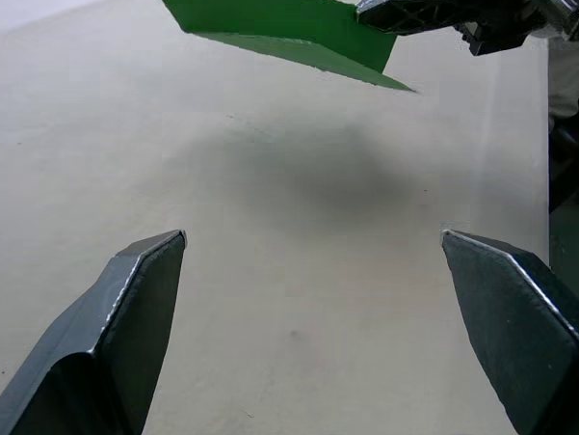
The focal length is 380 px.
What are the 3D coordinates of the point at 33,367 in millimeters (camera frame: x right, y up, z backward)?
(-38, -22, -55)

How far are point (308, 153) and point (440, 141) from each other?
0.374 feet

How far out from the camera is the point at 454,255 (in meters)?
0.097

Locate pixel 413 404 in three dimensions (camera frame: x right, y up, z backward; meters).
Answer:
(0.050, -0.076, -0.153)

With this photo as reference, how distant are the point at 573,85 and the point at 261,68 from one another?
37.17 inches

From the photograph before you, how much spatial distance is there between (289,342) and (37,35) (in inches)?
8.60

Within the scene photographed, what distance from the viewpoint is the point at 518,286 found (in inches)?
2.85

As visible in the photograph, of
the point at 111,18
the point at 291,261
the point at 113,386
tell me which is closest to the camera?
the point at 113,386

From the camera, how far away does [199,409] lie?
129mm

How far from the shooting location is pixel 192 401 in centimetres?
12.9

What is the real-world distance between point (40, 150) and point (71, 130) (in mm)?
18

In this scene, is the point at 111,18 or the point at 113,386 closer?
the point at 113,386

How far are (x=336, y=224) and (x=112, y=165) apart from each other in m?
0.113

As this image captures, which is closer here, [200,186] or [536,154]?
[200,186]

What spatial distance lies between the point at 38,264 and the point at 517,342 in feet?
0.498

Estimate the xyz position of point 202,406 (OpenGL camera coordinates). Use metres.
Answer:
(-0.030, -0.065, -0.130)

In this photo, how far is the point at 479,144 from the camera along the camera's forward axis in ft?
0.957

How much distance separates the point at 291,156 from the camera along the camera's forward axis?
217 mm

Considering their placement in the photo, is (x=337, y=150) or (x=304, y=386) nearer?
(x=304, y=386)

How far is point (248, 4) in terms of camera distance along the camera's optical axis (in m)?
0.189

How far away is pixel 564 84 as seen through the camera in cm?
88.4

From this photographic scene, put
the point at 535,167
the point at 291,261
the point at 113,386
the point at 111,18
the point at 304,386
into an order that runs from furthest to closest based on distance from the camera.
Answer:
1. the point at 535,167
2. the point at 111,18
3. the point at 291,261
4. the point at 304,386
5. the point at 113,386

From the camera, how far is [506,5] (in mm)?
193
